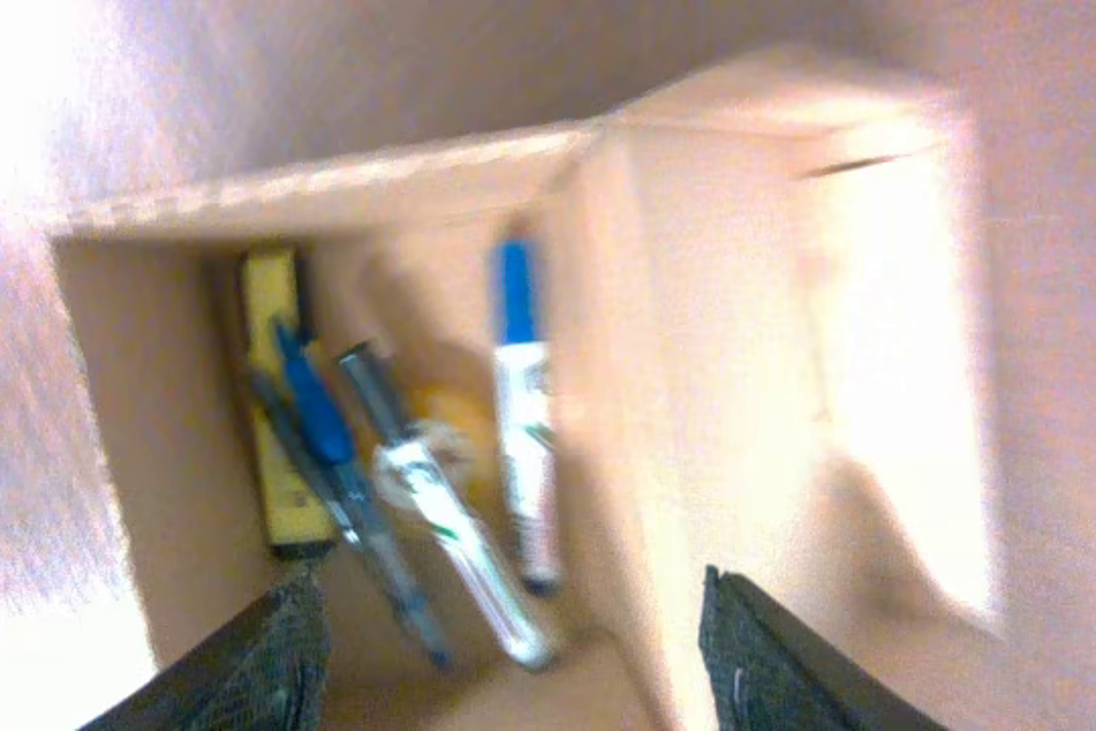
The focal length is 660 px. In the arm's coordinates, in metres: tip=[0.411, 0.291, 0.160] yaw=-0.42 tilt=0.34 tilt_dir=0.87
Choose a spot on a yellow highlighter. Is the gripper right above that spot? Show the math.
Yellow highlighter: pixel (297, 526)
Where the gripper would land: (479, 406)
Error right in the image ~ -0.069 m
Error up in the image ~ -0.043 m
Image right, in the arm's axes = (cos(yaw), sin(yaw)) = (cos(-0.42), sin(-0.42)) = (0.913, -0.408)
Image up, in the arm's axes = (-sin(yaw), cos(yaw)) = (0.408, 0.913)
Move = error right * image right + error up * image up = -0.069 * (0.913, -0.408) + (-0.043) * (0.408, 0.913) = (-0.081, -0.011) m
Target = tip + move = (0.411, 0.291) + (-0.081, -0.011) = (0.330, 0.280) m
Distance to move = sqrt((-0.081)**2 + (-0.011)**2) = 0.082 m
Lined up (within 0.02 m)? 0.082 >= 0.02, so no
